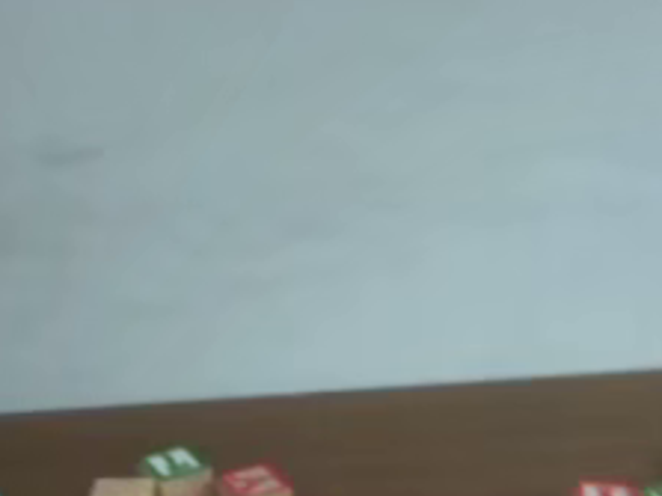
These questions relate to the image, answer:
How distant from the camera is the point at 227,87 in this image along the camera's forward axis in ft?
1.976

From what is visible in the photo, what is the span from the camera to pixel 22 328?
0.624 m

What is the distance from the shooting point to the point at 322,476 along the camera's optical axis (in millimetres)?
560

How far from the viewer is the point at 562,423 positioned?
623 mm

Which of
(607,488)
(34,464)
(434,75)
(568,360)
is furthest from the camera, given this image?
(568,360)

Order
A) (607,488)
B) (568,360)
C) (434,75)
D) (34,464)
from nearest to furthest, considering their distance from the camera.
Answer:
(607,488) → (34,464) → (434,75) → (568,360)

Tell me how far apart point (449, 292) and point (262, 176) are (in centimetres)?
15.2

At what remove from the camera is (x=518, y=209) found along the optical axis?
0.653 metres

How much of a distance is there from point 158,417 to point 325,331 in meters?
0.126

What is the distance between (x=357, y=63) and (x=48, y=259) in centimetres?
23.0

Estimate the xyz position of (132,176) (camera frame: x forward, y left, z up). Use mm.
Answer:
(608, 125, 43)

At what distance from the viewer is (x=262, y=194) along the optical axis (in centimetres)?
62.4

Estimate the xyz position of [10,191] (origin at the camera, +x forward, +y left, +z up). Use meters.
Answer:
(0.598, 0.199, 0.034)

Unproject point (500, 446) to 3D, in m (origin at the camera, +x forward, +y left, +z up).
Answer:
(0.596, -0.105, -0.124)

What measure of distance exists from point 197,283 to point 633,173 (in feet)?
0.981

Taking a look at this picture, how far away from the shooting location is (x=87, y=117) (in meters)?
0.594

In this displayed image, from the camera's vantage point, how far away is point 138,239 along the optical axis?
2.030 feet

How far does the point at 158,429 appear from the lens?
2.027 feet

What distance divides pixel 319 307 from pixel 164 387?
0.119 m

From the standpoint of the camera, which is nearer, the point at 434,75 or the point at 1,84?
the point at 1,84

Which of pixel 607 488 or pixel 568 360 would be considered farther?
pixel 568 360

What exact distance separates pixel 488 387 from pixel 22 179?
0.342 meters
